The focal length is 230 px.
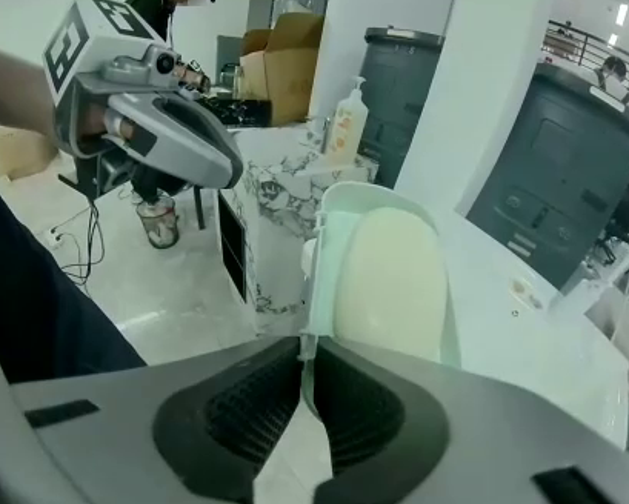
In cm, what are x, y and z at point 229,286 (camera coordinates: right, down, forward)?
(-43.9, 18.6, 117.8)

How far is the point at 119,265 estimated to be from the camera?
1131 millimetres

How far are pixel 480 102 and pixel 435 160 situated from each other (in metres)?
0.20

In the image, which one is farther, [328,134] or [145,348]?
[145,348]

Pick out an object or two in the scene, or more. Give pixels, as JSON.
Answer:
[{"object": "dish", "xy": [382, 278]}, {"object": "sink", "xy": [543, 308]}]

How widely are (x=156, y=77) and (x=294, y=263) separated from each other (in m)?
0.72

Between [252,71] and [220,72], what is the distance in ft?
6.74

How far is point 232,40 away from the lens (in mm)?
2274

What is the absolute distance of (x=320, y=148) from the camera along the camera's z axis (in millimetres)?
843

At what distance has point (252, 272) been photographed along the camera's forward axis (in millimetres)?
764

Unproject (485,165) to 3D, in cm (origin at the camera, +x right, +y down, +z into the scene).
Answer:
(49.3, -23.7, 54.8)

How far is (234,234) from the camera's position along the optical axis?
801 mm

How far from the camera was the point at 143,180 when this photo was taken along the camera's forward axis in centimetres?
17.1

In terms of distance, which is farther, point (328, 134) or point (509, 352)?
point (328, 134)

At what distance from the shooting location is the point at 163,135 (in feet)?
0.38

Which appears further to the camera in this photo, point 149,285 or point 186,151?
point 149,285

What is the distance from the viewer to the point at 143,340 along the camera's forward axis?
90.0 centimetres

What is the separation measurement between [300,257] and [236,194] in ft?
1.02
